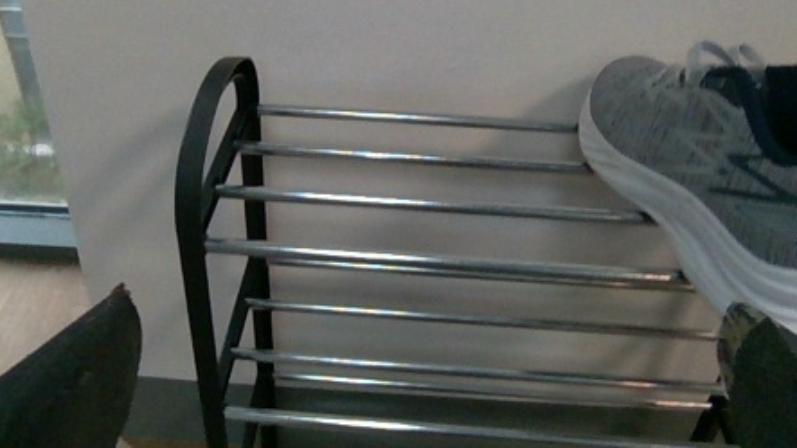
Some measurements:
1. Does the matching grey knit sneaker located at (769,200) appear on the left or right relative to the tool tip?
Hmm, right.
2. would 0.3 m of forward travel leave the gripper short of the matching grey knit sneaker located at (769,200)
no
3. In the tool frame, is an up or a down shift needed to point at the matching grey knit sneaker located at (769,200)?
It's down.
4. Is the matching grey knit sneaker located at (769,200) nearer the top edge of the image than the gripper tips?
Yes.
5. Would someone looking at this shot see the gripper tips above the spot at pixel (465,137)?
No.
